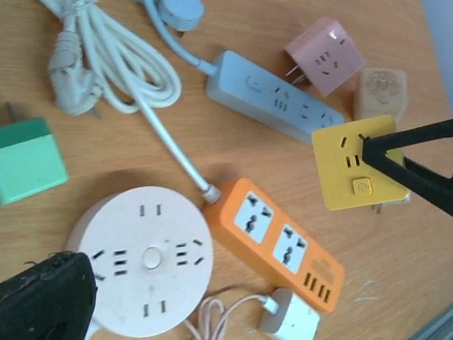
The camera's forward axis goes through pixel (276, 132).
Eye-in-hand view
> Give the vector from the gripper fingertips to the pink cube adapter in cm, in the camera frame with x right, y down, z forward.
4.9, -11.1, 32.6
